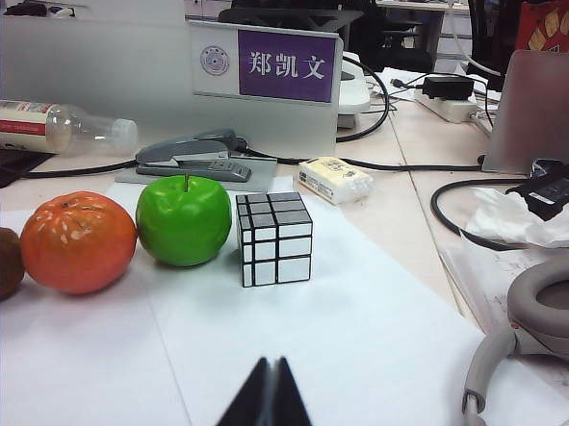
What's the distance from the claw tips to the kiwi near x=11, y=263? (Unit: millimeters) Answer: 313
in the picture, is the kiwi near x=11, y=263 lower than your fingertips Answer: no
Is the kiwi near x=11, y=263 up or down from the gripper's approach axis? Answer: down
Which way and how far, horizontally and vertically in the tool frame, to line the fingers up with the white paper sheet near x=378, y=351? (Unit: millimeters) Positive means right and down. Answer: [53, 177]
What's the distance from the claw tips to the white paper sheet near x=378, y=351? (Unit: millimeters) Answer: 235
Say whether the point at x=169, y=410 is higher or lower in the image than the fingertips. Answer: lower
